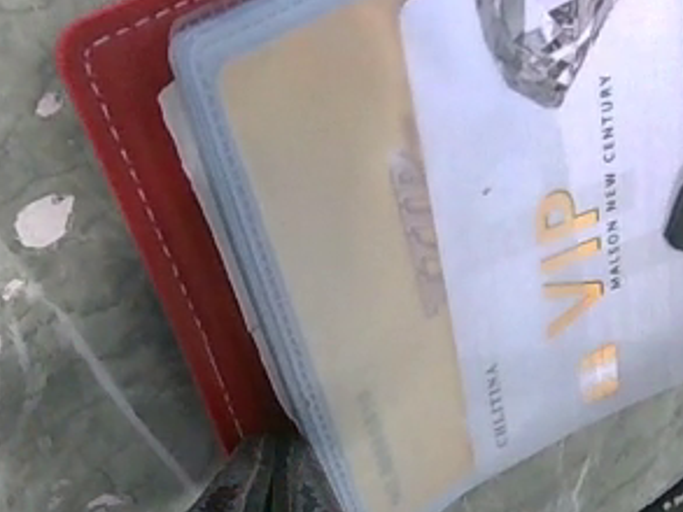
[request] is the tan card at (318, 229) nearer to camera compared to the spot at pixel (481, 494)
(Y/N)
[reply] Y
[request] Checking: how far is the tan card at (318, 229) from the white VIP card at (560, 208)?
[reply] 0.046 meters
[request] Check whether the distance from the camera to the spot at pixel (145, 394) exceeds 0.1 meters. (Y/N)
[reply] Y
